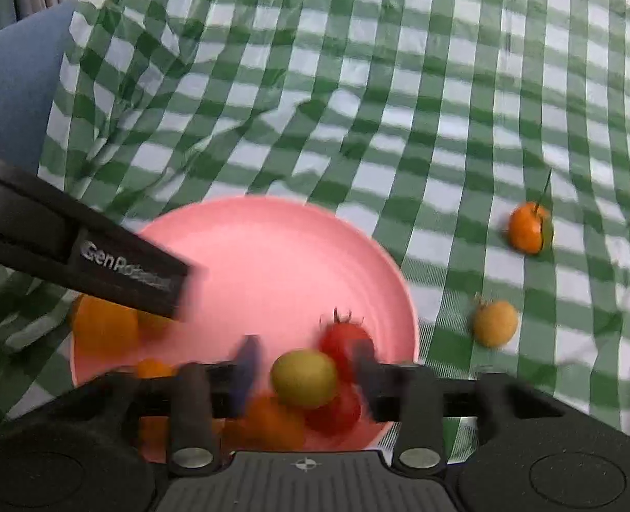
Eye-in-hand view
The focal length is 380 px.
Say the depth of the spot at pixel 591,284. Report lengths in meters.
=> 0.248 m
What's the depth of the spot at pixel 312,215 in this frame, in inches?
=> 10.3 in
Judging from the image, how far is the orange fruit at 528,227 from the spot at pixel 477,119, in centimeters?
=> 17.5 cm
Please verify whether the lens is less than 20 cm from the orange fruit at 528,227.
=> No
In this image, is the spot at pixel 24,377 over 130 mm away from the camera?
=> Yes
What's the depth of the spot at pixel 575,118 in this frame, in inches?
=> 14.0 in
